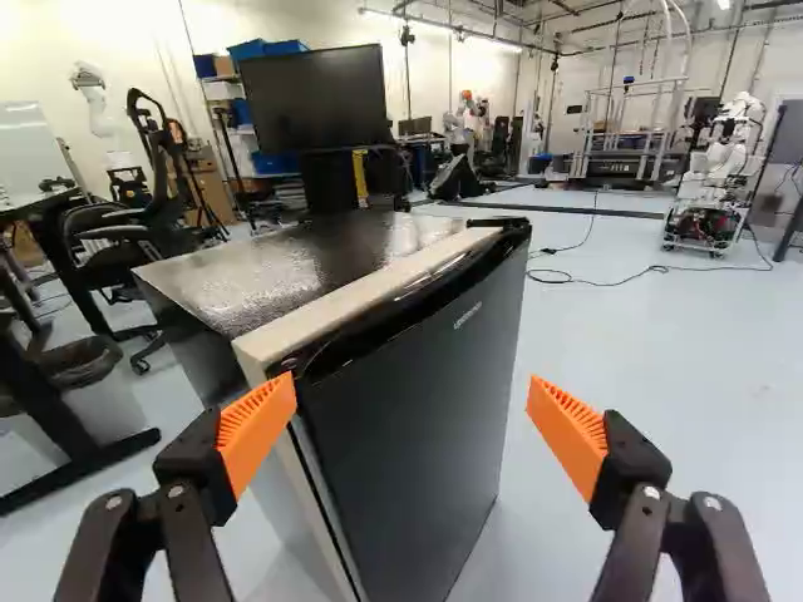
Q: camera to the monitor near x=316, y=99 distance pls
Round it.
A: About 11 feet from the camera.
Q: From the image, estimate how long the monitor near x=316, y=99 really is. Round it.
A: Probably 5 feet.
